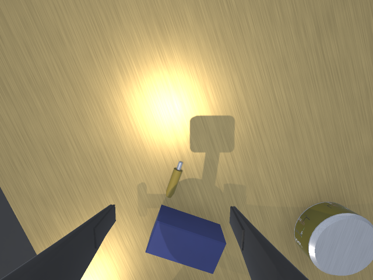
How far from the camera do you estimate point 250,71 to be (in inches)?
7.82

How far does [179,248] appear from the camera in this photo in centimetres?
18.9

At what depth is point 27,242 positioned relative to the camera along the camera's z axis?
1250 mm

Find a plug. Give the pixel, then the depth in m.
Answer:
[174,180], 0.205 m

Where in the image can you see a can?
(335, 239)

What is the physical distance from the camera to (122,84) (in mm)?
200

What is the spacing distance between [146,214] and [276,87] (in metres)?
0.242

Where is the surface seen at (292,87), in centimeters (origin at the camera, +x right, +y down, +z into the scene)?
(13.5, -6.6, 20.1)

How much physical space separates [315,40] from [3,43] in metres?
0.381

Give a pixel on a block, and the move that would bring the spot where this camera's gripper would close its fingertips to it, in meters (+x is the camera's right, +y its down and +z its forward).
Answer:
(186, 240), offset (0.012, 0.054, 0.050)

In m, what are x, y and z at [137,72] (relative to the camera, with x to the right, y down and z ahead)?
(-0.062, -0.084, 0.198)

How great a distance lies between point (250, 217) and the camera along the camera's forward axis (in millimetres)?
225

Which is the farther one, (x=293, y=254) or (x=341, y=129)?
(x=293, y=254)

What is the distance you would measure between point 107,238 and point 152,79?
0.230 m

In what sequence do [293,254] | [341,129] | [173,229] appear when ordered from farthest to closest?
[293,254], [341,129], [173,229]

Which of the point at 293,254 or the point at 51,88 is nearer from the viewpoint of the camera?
the point at 51,88

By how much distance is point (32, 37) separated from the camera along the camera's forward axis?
0.631 ft

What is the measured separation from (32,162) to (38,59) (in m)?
0.133

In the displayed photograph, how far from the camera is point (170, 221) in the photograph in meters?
0.191

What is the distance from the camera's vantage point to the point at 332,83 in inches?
7.91
